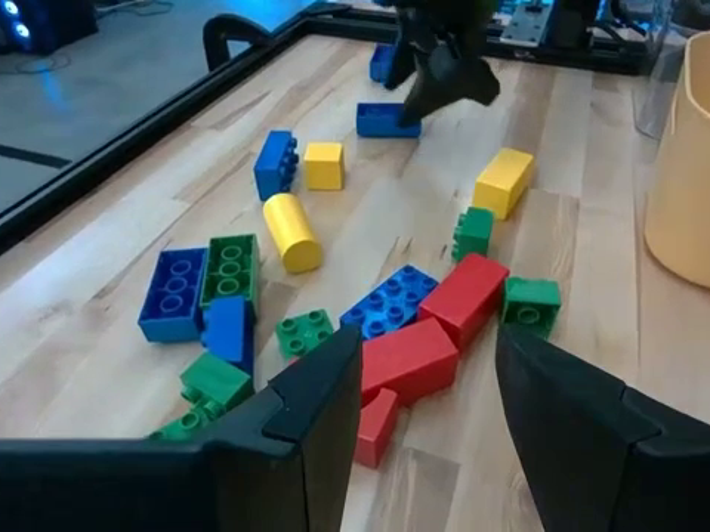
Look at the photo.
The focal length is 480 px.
> What depth does the camera see point (198, 151) at? Report lengths in mm.
475 millimeters
> Who's closer to the camera, point (408, 318) or point (337, 45)?
Point (408, 318)
> which of point (219, 73) and point (394, 179) does the camera see from farther away
Point (219, 73)
> How long would a straight line from point (324, 481) to point (219, 73) be? Report lengths in mm.
587 millimeters
> Which is the more distant of point (324, 481) and point (700, 141)?
Point (700, 141)
